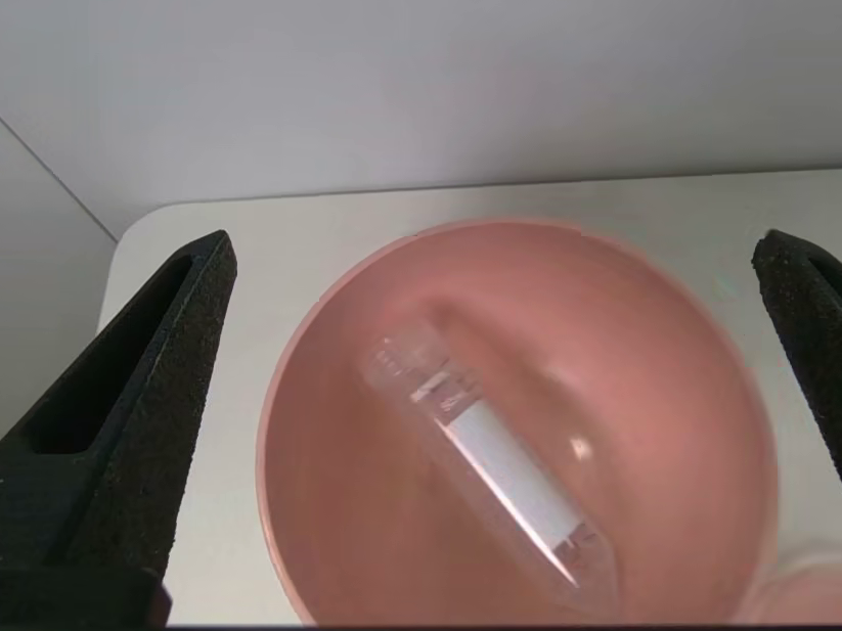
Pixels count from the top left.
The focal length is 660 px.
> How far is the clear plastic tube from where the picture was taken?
22.6 cm
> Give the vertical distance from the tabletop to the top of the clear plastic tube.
5.4 cm
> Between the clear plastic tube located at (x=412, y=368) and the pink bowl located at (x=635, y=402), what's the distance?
8.5 cm
